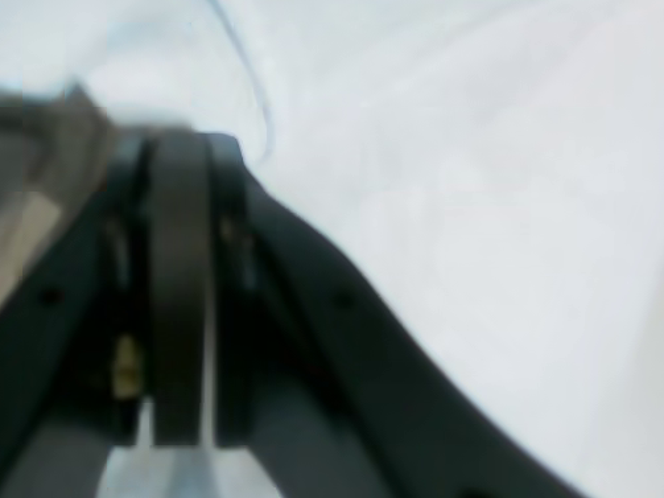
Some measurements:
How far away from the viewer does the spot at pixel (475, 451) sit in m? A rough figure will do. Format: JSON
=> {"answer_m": 0.07}
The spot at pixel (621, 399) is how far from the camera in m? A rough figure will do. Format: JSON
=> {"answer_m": 0.22}
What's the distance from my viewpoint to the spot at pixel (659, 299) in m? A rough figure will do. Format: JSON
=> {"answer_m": 0.23}
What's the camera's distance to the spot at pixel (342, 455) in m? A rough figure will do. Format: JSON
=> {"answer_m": 0.07}
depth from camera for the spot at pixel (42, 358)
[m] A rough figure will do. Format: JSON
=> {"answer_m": 0.07}
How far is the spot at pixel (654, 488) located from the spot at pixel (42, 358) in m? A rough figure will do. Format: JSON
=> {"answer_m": 0.20}
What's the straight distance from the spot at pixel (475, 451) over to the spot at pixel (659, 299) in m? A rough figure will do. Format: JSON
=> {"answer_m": 0.18}
